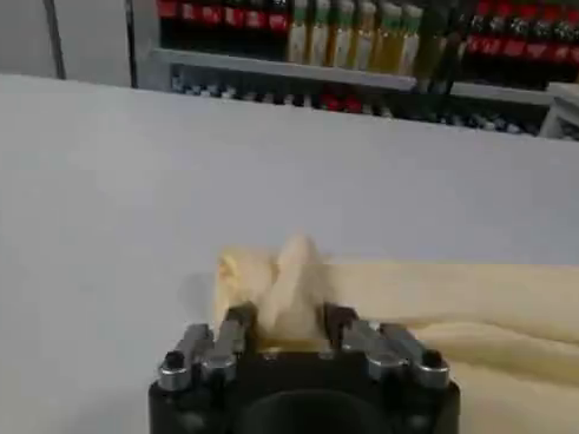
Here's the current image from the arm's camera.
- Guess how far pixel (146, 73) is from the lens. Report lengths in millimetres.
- 1293 mm
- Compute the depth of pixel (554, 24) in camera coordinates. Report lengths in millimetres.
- 1272 mm
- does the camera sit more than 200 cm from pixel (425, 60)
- No
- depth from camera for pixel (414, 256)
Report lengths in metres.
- 0.311 m
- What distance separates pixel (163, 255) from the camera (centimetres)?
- 26.9 cm
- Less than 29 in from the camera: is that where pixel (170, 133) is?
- Yes
